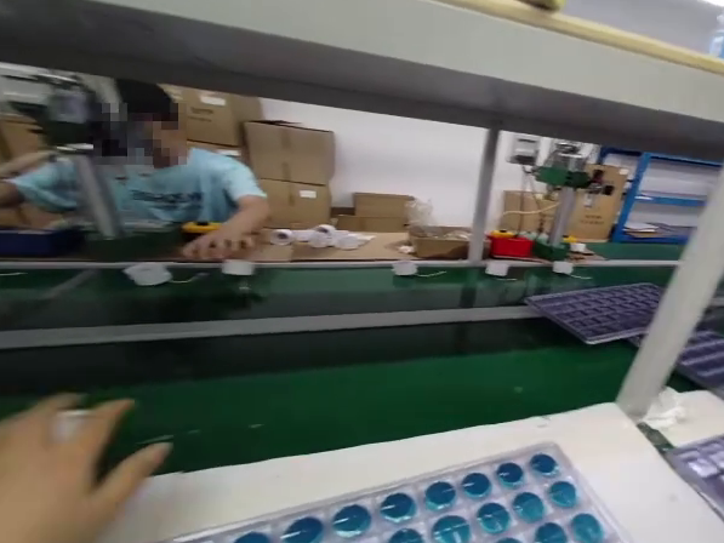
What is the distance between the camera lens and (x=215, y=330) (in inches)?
41.20

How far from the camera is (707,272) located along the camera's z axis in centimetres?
28.9

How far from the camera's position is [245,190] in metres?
1.362

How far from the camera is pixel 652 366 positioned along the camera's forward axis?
35.5 cm

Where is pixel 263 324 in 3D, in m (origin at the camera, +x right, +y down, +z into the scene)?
(-0.213, 0.169, 1.038)

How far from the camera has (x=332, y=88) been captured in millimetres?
804

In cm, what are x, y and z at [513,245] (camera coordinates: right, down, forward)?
(42.5, -10.1, 104.0)

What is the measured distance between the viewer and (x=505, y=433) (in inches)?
15.79

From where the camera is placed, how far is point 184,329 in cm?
105.6

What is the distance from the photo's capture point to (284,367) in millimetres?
1068

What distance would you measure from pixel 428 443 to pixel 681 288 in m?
0.347

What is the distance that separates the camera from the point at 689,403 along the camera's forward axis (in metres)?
0.397

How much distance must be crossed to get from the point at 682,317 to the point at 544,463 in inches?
9.88

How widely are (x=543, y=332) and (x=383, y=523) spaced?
469mm

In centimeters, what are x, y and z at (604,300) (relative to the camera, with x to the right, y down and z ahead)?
(50.9, 8.3, 70.8)
